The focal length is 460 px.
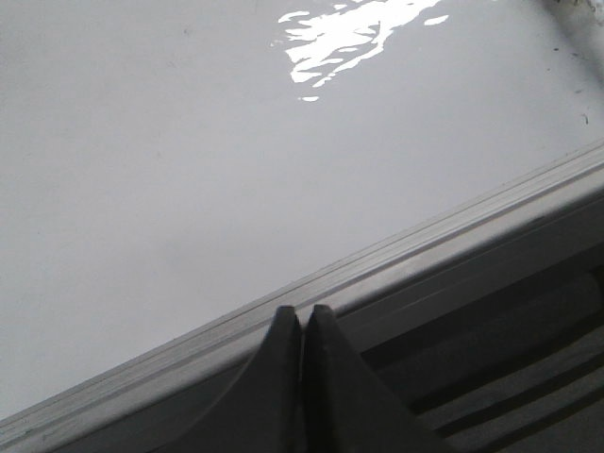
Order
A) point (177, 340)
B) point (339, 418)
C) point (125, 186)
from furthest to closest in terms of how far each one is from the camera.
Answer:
point (125, 186)
point (177, 340)
point (339, 418)

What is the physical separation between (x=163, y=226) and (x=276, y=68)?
3.56 inches

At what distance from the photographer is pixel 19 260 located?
0.221 m

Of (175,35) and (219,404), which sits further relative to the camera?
(175,35)

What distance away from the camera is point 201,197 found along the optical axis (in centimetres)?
21.5

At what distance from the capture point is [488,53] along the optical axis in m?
0.206

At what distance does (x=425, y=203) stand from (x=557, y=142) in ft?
0.197

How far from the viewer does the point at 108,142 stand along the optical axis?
0.223m

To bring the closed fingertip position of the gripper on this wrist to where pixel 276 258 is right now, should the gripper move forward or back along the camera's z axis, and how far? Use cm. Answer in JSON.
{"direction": "forward", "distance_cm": 9.1}

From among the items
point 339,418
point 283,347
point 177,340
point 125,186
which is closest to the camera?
point 339,418

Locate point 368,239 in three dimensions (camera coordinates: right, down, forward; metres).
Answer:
(0.028, 0.014, 0.201)

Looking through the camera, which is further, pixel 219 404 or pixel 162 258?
pixel 162 258

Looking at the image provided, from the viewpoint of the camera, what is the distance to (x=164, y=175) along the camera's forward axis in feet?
0.715

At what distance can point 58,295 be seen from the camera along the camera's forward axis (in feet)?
0.709

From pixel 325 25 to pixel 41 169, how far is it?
0.494ft

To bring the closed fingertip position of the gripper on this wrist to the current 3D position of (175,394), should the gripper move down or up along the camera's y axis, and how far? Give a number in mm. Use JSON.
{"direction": "down", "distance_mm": 39}

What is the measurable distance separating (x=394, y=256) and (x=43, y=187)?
167 millimetres

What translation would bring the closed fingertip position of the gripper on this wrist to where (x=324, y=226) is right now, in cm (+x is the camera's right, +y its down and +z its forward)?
(1.0, -2.4, 8.9)

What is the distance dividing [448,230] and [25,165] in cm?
19.8

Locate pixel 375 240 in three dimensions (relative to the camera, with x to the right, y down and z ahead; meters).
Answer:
(0.031, 0.014, 0.201)

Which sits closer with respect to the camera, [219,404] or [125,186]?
[219,404]

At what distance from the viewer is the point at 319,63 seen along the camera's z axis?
216 millimetres

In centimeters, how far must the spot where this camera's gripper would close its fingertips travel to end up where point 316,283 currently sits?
7.7

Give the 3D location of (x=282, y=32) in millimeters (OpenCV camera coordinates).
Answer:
(-9, -82, 220)

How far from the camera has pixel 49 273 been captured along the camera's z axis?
218 mm

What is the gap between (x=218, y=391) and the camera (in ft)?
0.614

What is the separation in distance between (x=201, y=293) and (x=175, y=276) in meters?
0.015
